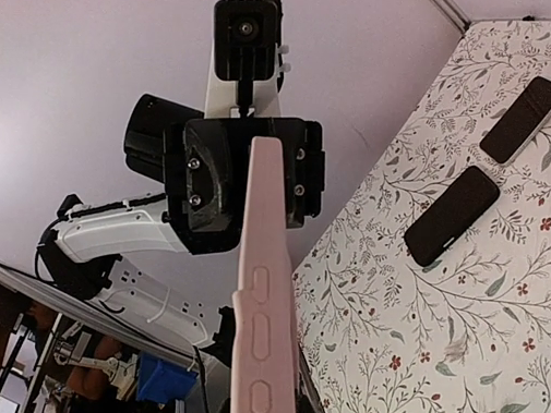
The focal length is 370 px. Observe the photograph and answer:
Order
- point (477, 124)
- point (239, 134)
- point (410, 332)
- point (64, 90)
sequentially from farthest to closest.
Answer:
point (64, 90) → point (477, 124) → point (410, 332) → point (239, 134)

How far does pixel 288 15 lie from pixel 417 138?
328 millimetres

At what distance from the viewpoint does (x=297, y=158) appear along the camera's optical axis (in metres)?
0.20

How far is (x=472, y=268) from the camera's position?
1.324 ft

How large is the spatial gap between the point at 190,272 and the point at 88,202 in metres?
0.26

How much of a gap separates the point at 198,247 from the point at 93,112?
1.399ft

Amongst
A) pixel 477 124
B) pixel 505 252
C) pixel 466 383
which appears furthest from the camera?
pixel 477 124

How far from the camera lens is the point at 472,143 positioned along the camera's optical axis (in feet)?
1.65

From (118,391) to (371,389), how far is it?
4.134 feet

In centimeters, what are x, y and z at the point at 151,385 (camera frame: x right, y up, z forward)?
(-31.3, -45.1, 83.0)

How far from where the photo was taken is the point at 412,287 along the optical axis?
1.549ft

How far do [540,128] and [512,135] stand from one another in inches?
1.69

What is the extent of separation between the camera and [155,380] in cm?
82.7

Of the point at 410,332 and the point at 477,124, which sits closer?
the point at 410,332

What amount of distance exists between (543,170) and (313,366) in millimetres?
439

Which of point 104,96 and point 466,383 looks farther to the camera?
point 104,96

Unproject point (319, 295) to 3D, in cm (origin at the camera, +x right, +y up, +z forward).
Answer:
(7.8, -15.8, 64.3)

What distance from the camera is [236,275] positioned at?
804 millimetres

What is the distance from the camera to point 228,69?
7.91 inches

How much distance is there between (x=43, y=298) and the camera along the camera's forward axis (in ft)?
2.33

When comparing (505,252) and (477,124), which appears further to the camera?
(477,124)

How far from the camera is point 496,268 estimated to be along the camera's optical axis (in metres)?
0.37

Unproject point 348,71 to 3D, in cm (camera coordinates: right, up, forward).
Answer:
(14.6, 26.9, 70.0)
